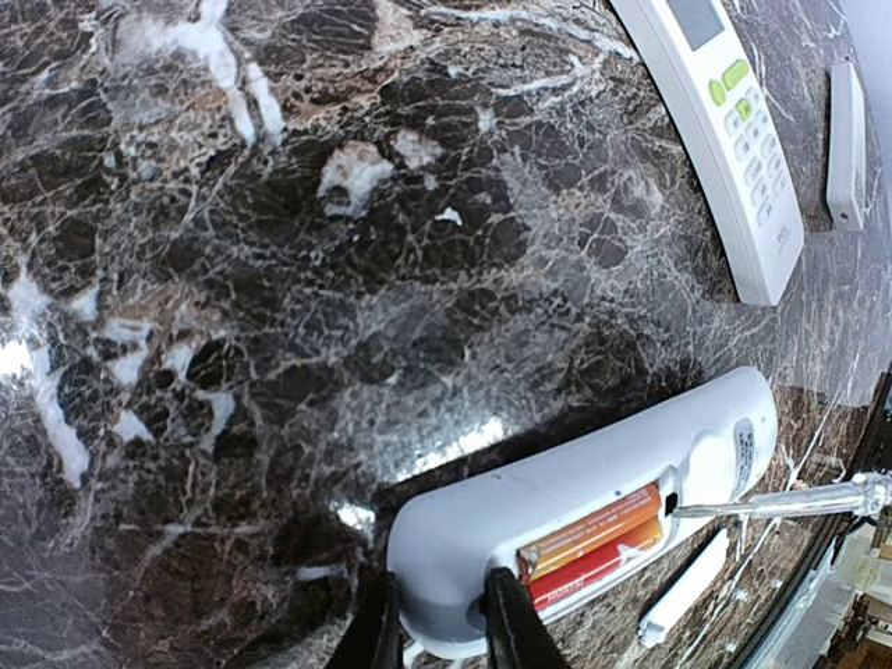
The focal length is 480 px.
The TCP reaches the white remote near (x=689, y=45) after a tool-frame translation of 0.077 meters right, 0.123 meters up and 0.080 meters forward.
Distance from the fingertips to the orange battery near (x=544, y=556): 0.022 meters.
